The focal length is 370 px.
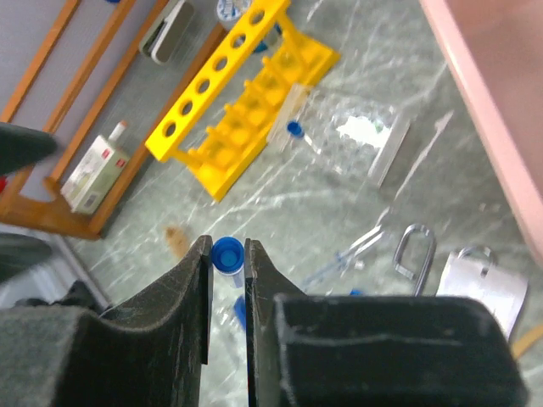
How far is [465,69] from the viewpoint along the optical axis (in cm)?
23.3

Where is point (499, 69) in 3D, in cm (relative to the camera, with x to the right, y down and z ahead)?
(21.3, -12.5, 35.6)

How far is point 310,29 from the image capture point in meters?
0.482

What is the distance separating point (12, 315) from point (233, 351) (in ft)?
1.366

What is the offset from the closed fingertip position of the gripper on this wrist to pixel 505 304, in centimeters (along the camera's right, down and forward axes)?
(20.4, 6.4, 15.9)

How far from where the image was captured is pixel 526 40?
0.353 meters

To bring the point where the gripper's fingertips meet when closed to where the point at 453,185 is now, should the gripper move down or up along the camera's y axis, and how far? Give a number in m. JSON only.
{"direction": "up", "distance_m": 0.035}

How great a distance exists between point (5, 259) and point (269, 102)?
0.356 m

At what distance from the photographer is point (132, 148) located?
0.567 m

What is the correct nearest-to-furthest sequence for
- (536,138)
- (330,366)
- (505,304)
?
1. (330,366)
2. (505,304)
3. (536,138)

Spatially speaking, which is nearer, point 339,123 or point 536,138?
point 536,138

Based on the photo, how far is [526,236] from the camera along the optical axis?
7.98 inches

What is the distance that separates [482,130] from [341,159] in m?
0.197

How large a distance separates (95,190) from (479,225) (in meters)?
0.497

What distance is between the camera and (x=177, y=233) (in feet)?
1.576

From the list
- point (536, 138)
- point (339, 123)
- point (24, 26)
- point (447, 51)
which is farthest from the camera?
point (24, 26)

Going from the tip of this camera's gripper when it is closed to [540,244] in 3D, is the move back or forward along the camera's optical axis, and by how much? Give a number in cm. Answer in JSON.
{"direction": "forward", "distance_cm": 4.6}

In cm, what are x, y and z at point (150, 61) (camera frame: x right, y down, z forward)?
(-20.6, -24.1, 60.9)

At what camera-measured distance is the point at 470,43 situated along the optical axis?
37.4cm

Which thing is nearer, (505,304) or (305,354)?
(305,354)

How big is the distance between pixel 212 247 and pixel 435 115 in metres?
0.329

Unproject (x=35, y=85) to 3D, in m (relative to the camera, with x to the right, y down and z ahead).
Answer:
(-0.337, -0.169, 0.497)

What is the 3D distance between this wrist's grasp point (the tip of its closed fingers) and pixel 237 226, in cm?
31.0

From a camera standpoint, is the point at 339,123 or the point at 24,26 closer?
the point at 339,123

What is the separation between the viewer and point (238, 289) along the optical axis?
1.425 feet

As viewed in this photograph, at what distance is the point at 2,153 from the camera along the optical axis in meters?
0.179

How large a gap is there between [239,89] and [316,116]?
134 millimetres
